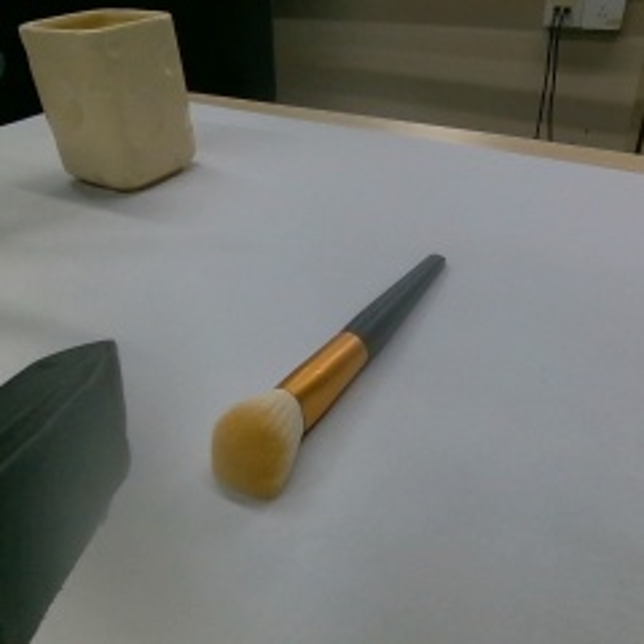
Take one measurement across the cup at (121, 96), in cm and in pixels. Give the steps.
Physical size ≈ 9.8 cm
Endpoints: (46, 114), (184, 82)
Size in pixels = √((184 − 46)² + (114 − 82)²) = 142 px
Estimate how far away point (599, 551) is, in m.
0.174
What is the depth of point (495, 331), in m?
0.266
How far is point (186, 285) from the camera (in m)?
0.312
